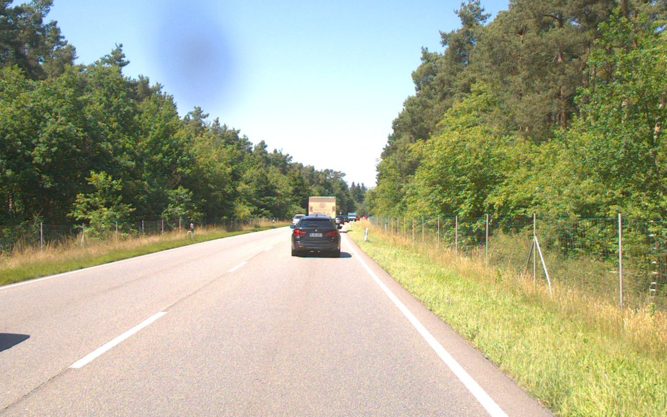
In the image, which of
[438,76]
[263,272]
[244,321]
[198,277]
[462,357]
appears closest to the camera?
[462,357]

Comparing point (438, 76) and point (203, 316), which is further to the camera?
point (438, 76)

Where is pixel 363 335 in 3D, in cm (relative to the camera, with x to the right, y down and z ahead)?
(39, 157, 943)

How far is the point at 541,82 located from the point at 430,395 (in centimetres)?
4223

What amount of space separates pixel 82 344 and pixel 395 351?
3.65 m

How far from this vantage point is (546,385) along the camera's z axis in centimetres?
635

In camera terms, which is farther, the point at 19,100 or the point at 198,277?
the point at 19,100

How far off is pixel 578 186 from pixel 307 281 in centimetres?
1622

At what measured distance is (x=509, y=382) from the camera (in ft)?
22.2

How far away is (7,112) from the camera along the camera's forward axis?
41660 mm

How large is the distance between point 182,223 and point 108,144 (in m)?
10.8

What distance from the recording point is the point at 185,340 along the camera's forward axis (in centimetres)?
886

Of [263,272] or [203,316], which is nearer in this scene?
[203,316]

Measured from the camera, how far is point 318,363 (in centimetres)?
762

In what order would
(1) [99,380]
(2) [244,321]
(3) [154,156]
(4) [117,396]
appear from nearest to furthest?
(4) [117,396] → (1) [99,380] → (2) [244,321] → (3) [154,156]

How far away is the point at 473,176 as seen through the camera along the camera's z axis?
37478 mm

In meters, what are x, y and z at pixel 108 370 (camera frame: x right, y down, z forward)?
(-2.20, 1.51, 7.11)

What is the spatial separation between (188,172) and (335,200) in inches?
559

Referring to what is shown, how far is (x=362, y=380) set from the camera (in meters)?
6.82

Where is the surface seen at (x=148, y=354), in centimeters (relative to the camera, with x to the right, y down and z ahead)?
(-204, 153, 802)

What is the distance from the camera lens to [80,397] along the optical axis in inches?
240

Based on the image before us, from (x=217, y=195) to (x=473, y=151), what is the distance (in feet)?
127

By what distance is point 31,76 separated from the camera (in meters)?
56.1
